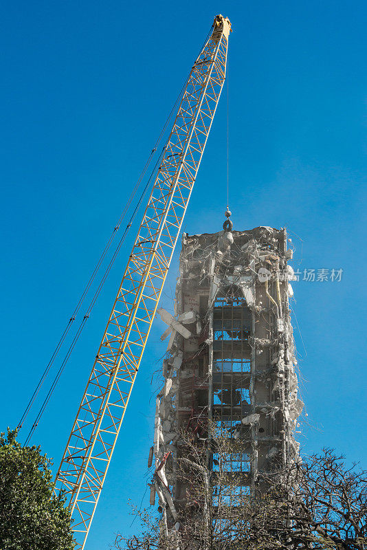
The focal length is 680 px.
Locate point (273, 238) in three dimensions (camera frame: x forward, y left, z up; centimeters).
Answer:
(6062, -806, 328)

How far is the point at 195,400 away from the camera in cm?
5619

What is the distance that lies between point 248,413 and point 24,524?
25519mm

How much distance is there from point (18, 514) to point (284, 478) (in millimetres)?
14573

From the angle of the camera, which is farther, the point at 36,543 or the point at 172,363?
the point at 172,363

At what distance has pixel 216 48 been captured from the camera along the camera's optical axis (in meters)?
61.1

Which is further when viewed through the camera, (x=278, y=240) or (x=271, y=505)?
(x=278, y=240)

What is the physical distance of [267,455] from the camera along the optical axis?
5072cm

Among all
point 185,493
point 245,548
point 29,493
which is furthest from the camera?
point 185,493

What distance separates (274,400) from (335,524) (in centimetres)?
2904

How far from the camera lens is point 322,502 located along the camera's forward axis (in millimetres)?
25391

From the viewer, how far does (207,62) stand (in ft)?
199

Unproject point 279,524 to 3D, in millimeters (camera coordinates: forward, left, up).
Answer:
(26531, -3740, -9718)

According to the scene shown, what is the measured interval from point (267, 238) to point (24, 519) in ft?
118

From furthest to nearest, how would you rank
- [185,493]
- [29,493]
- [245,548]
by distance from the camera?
[185,493]
[29,493]
[245,548]

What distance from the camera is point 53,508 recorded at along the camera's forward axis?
32.1 metres

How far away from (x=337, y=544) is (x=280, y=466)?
27.7 m

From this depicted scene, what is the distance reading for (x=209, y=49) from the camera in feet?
202

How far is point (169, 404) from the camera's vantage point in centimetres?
5422

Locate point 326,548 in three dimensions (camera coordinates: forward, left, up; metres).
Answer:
(21.83, -4.58, -8.79)

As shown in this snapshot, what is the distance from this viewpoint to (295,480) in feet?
95.1

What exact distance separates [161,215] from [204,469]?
24.0m

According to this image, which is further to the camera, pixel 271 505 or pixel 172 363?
pixel 172 363
